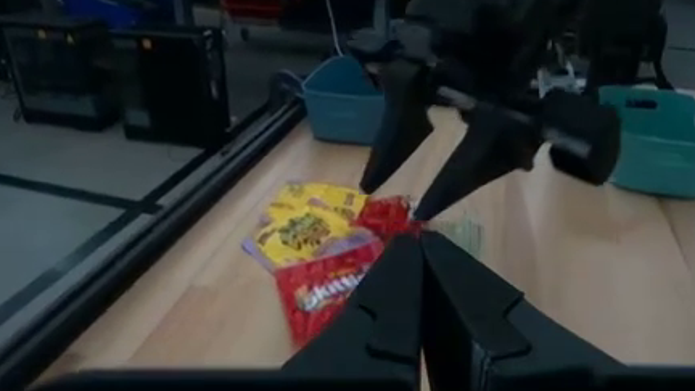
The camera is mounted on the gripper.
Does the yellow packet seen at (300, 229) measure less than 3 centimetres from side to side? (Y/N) N.
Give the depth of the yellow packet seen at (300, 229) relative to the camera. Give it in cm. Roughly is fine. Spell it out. Forty-one centimetres.
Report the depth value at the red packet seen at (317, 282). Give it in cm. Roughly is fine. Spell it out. Thirty-six centimetres.
